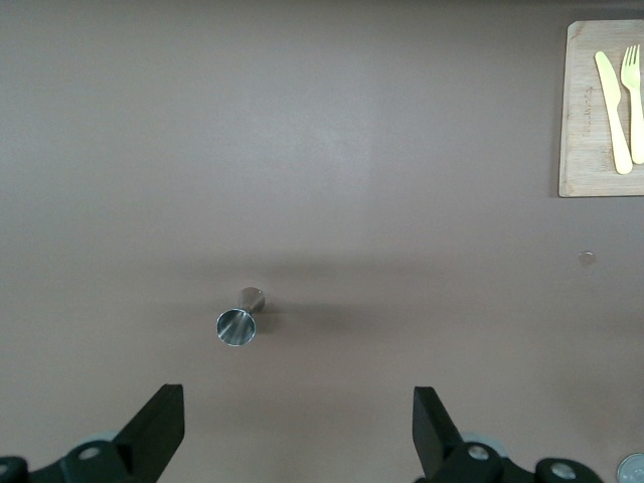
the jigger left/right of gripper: left
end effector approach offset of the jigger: 12.5 in
